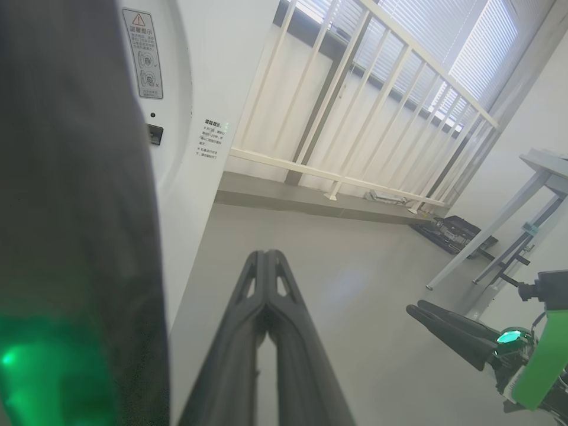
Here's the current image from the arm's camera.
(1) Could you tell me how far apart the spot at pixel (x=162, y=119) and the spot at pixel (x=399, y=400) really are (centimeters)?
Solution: Going straight from the spot at pixel (x=162, y=119) to the spot at pixel (x=399, y=400) covers 83.8cm.
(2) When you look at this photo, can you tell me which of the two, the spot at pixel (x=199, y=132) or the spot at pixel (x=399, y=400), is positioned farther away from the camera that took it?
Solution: Between the spot at pixel (x=199, y=132) and the spot at pixel (x=399, y=400), the object deeper in the scene is the spot at pixel (x=399, y=400).
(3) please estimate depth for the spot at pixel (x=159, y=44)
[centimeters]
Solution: The image puts the spot at pixel (x=159, y=44) at a depth of 28.4cm.
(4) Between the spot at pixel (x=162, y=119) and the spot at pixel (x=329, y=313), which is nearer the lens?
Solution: In this photo, of the spot at pixel (x=329, y=313) and the spot at pixel (x=162, y=119), the one closer to the camera is the spot at pixel (x=162, y=119).
